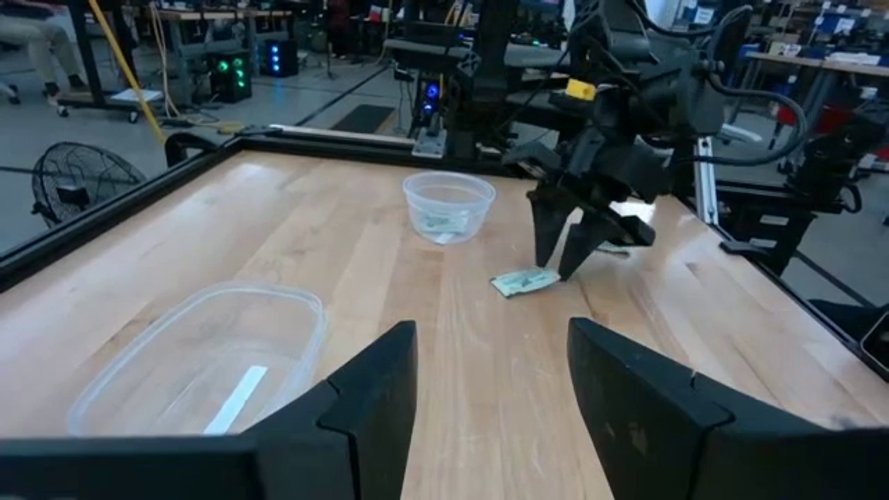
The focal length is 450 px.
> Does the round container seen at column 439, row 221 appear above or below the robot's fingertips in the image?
In the image, the round container seen at column 439, row 221 is above the robot's fingertips.
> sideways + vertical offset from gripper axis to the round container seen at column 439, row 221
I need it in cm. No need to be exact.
Move the gripper 2 cm to the left and 8 cm down.
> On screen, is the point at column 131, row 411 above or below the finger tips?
In the 2D image, the point at column 131, row 411 is below the finger tips.
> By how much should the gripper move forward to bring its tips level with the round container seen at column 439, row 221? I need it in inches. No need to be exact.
It's 15 in.
